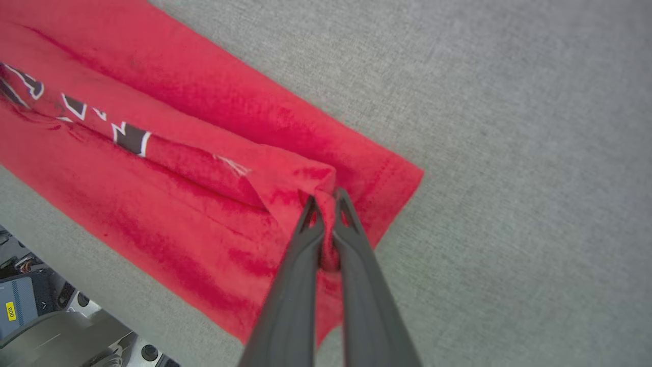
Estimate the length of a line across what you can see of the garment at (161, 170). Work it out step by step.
True size ≈ 14.3 cm
Opposite edges: (114, 249), (232, 56)
Apparent size = sqrt((232 - 114)^2 + (249 - 56)^2) = 226 px
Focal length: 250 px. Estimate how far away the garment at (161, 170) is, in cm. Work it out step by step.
Distance from the camera = focal length * true size / apparent size = 250 * 14.3 / 226 = 15.8 cm
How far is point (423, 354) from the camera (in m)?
0.139
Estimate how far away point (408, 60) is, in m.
0.140
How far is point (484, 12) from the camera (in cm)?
13.9
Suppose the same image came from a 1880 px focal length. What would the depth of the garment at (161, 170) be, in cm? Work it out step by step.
Distance from the camera = focal length * true size / apparent size = 1880 * 14.3 / 226 = 119.0 cm
